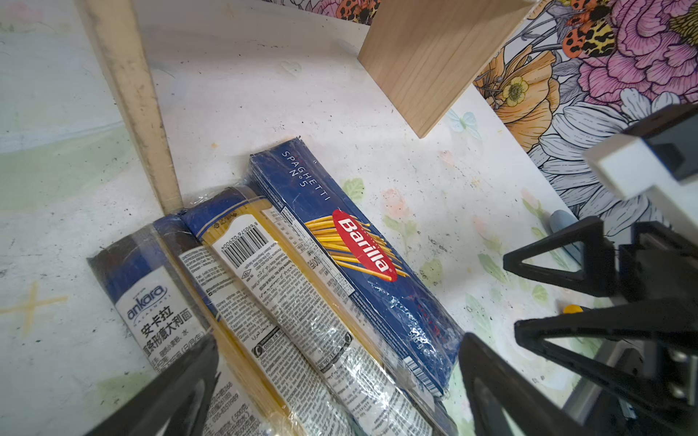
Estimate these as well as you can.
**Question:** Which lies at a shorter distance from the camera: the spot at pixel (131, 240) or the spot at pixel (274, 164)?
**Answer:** The spot at pixel (131, 240), it seems.

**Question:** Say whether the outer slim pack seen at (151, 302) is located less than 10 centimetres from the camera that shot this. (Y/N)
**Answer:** N.

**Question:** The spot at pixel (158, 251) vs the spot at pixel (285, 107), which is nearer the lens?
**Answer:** The spot at pixel (158, 251), I think.

